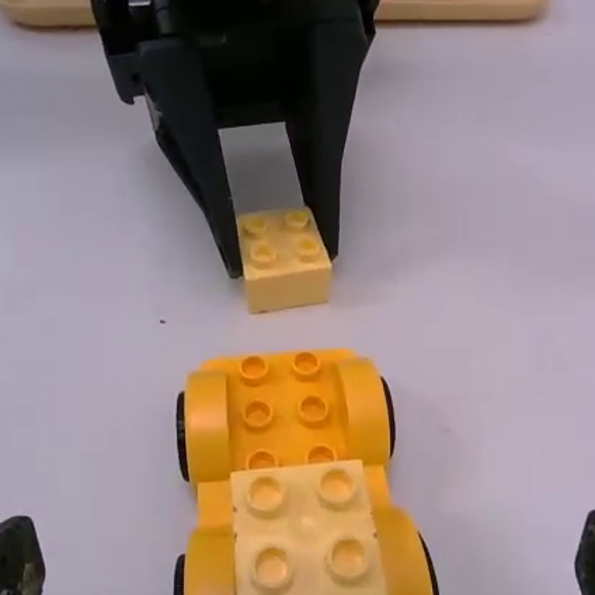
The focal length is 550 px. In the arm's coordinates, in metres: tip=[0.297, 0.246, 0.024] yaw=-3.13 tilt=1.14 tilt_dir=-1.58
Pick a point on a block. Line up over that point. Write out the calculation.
Block: pixel (285, 258)
Spot straight below the gripper: (306, 585)
Offset right in the image: about -0.008 m
Offset up in the image: about 0.118 m
Image right, in the arm's axes = (cos(yaw), sin(yaw)) = (cos(-3.13), sin(-3.13)) = (-1.000, -0.012)
Image up, in the arm's axes = (-sin(yaw), cos(yaw)) = (0.012, -1.000)
Move = offset right * image right + offset up * image up = -0.008 * (-1.000, -0.012) + 0.118 * (0.012, -1.000) = (0.009, -0.118) m
Target = tip + move = (0.297, 0.246) + (0.009, -0.118) = (0.306, 0.128) m
Distance to move = sqrt(0.009^2 + (-0.118)^2) = 0.118 m
Lined up to begin with (within 0.02 m)? 0.118 >= 0.02, so no
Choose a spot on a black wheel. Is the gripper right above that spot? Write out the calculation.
Black wheel: pixel (180, 562)
Spot straight below the gripper: (306, 585)
Offset right in the image: about -0.030 m
Offset up in the image: about 0.009 m
Image right, in the arm's axes = (cos(yaw), sin(yaw)) = (cos(-3.13), sin(-3.13)) = (-1.000, -0.012)
Image up, in the arm's axes = (-sin(yaw), cos(yaw)) = (0.012, -1.000)
Move = offset right * image right + offset up * image up = -0.030 * (-1.000, -0.012) + 0.009 * (0.012, -1.000) = (0.030, -0.009) m
Target = tip + move = (0.297, 0.246) + (0.030, -0.009) = (0.327, 0.237) m
Distance to move = sqrt(0.030^2 + (-0.009)^2) = 0.031 m
Lined up (within 0.02 m)? 0.031 >= 0.02, so no
